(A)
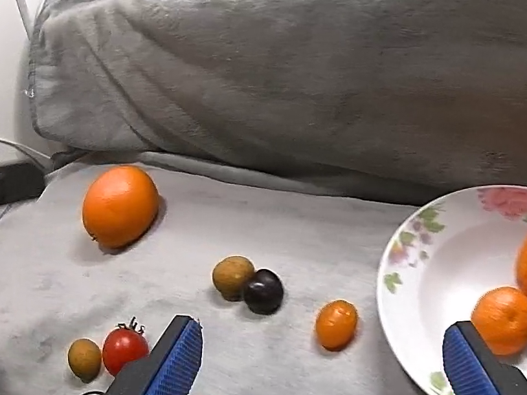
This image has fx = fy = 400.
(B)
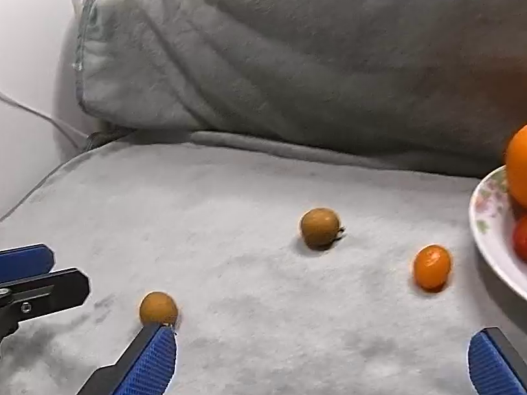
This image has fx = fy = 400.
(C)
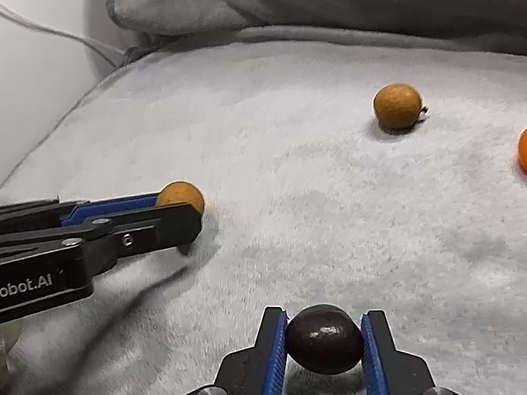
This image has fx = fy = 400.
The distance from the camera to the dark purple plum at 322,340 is 4.3 in.
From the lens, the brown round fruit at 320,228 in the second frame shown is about 10.6 in away.
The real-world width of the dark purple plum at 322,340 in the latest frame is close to 0.9 in.
